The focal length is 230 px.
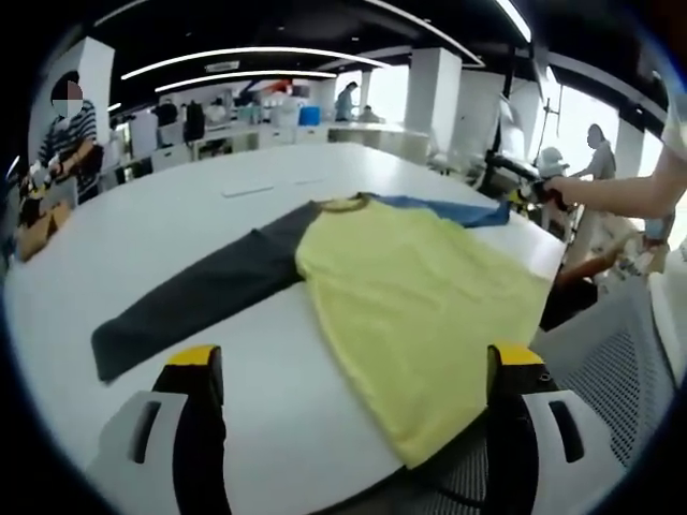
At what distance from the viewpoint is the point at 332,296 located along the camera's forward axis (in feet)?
0.847

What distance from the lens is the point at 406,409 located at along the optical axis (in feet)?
0.497

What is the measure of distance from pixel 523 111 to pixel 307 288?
4651 mm

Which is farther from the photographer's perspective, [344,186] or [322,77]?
[322,77]

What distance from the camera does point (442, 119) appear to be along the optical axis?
11.233 feet

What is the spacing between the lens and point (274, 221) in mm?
386

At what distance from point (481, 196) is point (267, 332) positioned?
71.1 cm

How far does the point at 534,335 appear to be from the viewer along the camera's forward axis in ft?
0.688

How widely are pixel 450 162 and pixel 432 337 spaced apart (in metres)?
3.596

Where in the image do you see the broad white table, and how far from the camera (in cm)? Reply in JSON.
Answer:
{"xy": [193, 204], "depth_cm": 43.0}

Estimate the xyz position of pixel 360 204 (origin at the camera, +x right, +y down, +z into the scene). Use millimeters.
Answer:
(15, -102, 470)

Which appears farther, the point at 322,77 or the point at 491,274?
the point at 322,77

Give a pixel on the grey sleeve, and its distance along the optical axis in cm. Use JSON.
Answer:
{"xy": [193, 300], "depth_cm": 21.9}

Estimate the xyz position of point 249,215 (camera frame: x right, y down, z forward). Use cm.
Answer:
(-19.7, -7.3, 40.0)

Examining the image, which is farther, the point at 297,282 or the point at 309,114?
the point at 309,114

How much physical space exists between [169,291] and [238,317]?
114 mm

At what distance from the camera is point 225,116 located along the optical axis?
13.986ft

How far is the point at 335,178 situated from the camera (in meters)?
0.604

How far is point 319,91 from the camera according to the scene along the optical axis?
16.743 feet
